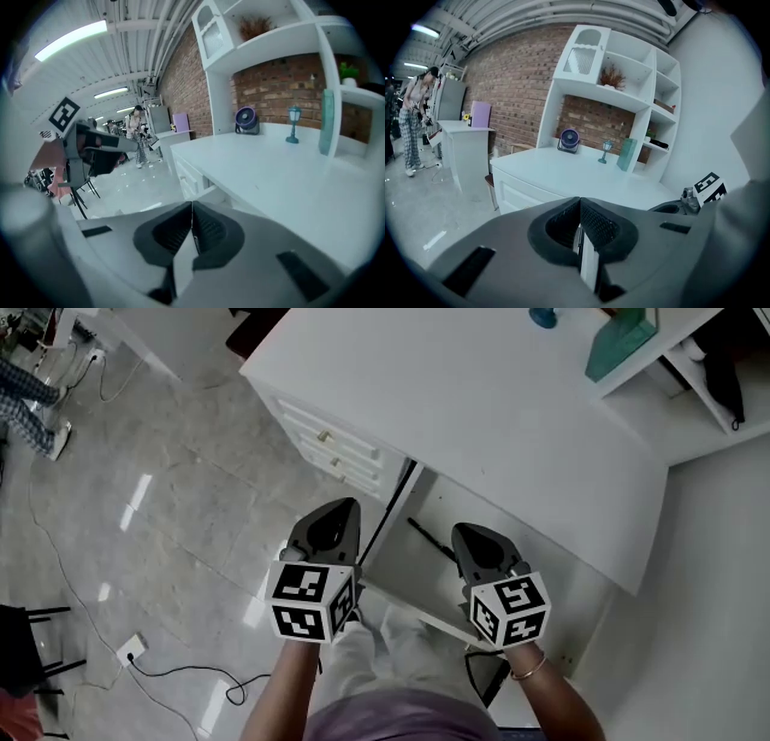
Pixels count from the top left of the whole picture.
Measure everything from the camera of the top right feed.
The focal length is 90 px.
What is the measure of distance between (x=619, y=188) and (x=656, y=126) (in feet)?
2.621

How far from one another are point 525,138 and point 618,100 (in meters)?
0.992

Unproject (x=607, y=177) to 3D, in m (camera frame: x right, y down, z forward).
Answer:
(0.148, 0.130, 0.451)

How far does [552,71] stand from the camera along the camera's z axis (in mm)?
768

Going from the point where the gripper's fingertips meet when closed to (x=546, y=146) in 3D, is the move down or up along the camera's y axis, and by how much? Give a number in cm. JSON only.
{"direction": "up", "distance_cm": 10.1}

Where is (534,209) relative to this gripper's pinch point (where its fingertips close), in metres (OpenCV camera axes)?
(-0.047, -0.004, -0.042)

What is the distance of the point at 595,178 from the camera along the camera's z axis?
0.411m

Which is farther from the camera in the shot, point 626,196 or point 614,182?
point 614,182

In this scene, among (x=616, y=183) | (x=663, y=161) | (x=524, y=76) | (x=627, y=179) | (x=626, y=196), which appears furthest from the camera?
(x=524, y=76)

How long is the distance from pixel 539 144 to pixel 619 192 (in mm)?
584

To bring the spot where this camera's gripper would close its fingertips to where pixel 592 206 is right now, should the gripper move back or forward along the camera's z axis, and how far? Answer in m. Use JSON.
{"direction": "back", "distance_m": 0.031}

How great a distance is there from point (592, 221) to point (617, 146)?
2.916 feet

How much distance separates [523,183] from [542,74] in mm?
1113

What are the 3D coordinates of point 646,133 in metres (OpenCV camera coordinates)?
(0.504, -0.142, 0.579)

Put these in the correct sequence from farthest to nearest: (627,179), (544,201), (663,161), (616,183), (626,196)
(663,161), (627,179), (616,183), (626,196), (544,201)

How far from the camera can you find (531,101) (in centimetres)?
85.0

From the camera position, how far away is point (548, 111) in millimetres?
606

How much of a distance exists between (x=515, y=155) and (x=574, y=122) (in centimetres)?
61.7

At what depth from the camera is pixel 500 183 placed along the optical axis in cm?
28.9

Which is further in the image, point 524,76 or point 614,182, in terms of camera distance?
point 524,76

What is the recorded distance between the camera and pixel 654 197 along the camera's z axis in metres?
0.332

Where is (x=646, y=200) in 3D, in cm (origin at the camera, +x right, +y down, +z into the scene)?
(28.1, 19.9, 30.1)

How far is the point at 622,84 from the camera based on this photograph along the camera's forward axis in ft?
2.032

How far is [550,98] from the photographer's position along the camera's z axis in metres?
0.573

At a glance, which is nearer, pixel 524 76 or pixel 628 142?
pixel 628 142

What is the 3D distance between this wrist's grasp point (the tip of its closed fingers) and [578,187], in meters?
0.208

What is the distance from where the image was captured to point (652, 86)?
45.4 centimetres
